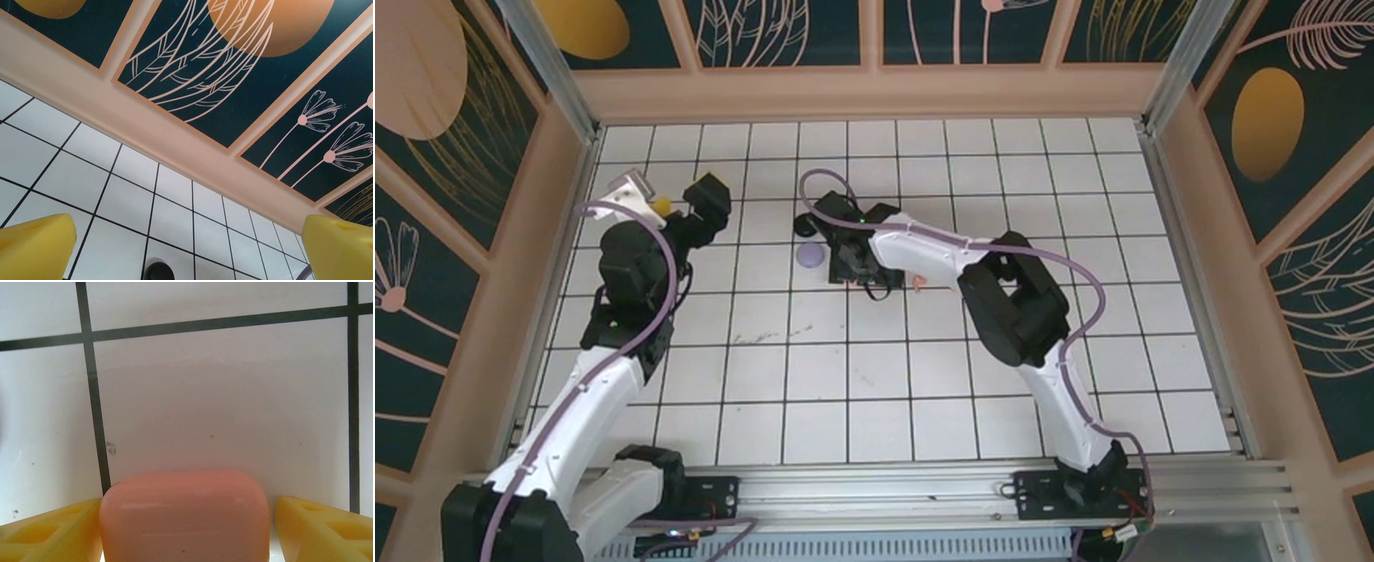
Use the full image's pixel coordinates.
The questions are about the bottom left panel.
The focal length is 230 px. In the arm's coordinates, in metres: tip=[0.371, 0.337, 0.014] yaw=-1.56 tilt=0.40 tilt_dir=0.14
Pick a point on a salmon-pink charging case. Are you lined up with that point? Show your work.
Salmon-pink charging case: at (184, 518)
Spot straight below the gripper: (191, 509)
Error right in the picture ≈ -0.001 m
Error up in the picture ≈ 0.006 m (as if seen from straight overhead; perspective puts the point's pixel below the landing spot)
Picture right, in the arm's axes = (cos(yaw), sin(yaw)) = (cos(-1.56), sin(-1.56)) = (0.011, -1.000)
Picture up, in the arm's axes = (-sin(yaw), cos(yaw)) = (1.000, 0.011)
Move = error right × picture right + error up × picture up = -0.001 × (0.011, -1.000) + 0.006 × (1.000, 0.011) = (0.006, 0.001) m
Target = tip + move = (0.371, 0.337) + (0.006, 0.001) = (0.377, 0.338) m
Length of the move = √(0.006² + 0.001²) = 0.006 m
Lined up (within 0.02 m)? 0.006 < 0.02, so yes
